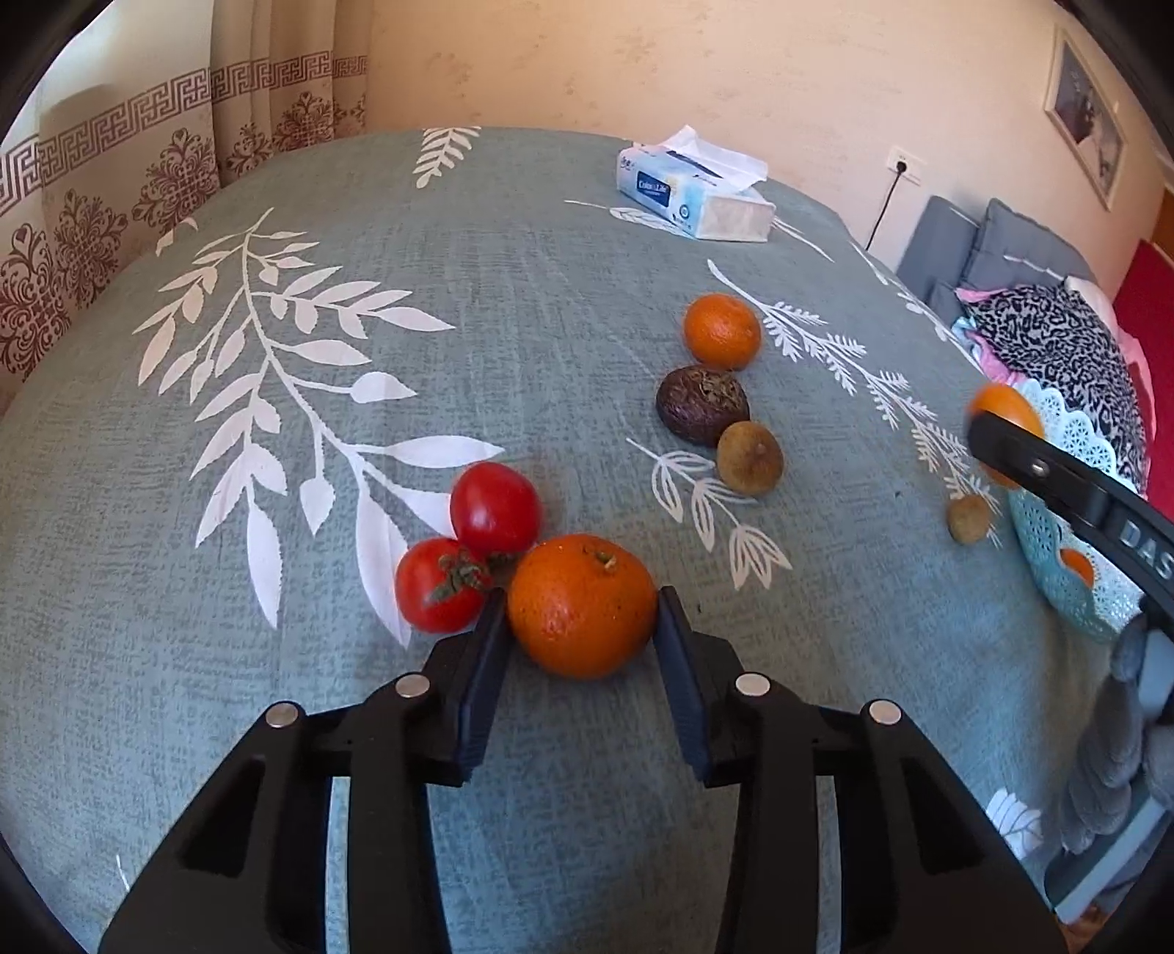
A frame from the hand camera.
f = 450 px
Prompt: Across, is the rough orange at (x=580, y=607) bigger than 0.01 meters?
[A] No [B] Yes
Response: [B] Yes

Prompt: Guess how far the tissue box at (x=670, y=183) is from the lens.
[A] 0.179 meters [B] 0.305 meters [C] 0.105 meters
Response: [B] 0.305 meters

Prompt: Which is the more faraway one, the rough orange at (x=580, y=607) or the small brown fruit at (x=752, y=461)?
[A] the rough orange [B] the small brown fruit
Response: [B] the small brown fruit

